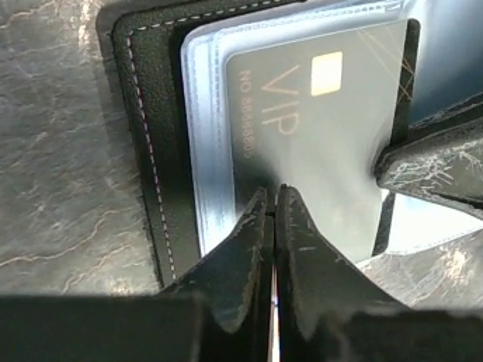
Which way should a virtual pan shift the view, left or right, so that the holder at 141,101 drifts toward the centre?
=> left
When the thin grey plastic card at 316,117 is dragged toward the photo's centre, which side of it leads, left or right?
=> left
